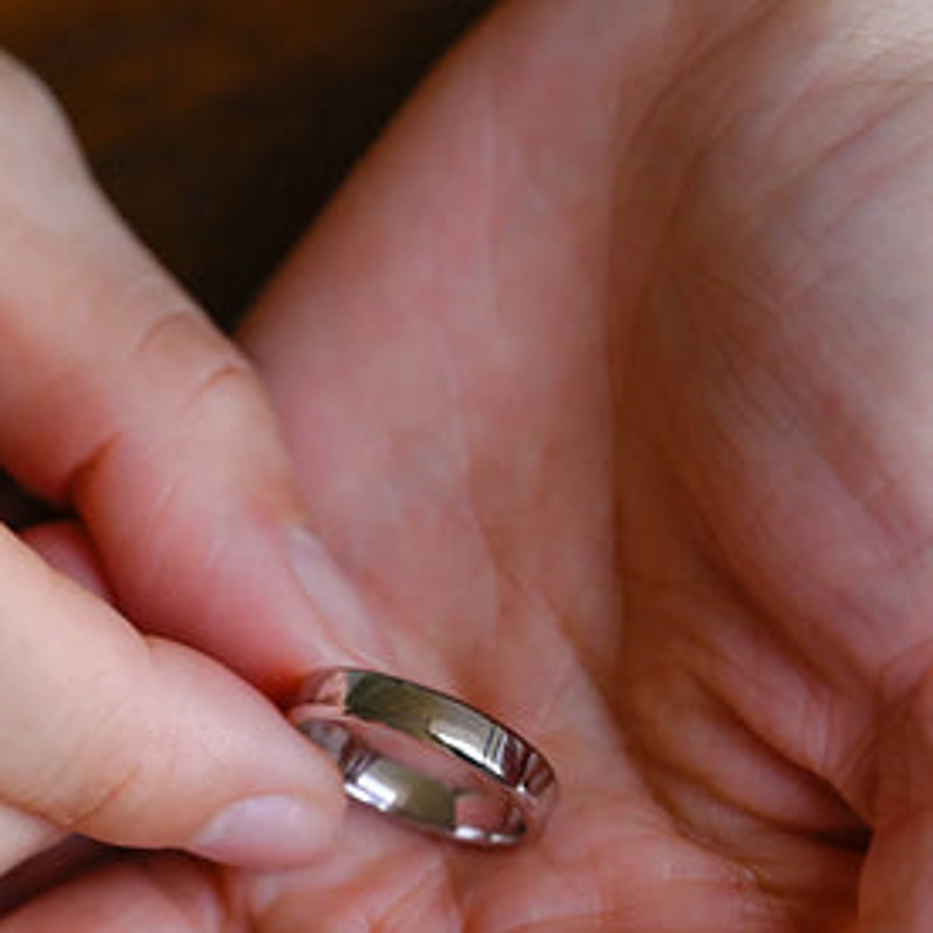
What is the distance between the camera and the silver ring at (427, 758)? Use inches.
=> Close to 9.3 inches.
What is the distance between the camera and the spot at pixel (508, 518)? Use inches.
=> Close to 9.5 inches.
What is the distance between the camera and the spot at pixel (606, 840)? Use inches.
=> Close to 8.7 inches.
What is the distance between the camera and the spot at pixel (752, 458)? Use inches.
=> Close to 8.4 inches.
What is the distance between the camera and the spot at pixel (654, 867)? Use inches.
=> Close to 8.5 inches.
